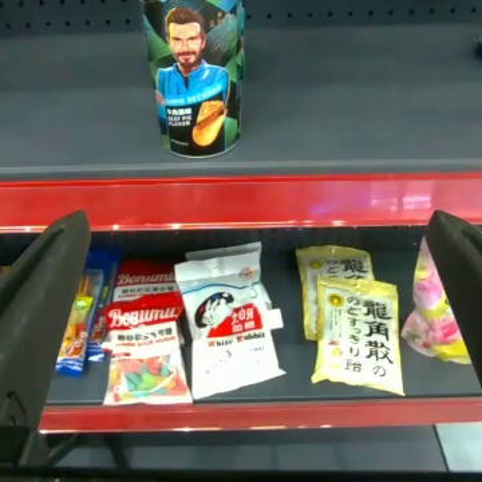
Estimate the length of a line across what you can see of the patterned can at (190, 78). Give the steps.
Actual size ≈ 6.3 cm
Edge pixels: (153, 78), (241, 78)
Apparent size = 241 - 153 = 88 px
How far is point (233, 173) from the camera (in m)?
0.333
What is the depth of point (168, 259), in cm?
80.5
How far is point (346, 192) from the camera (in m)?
0.335
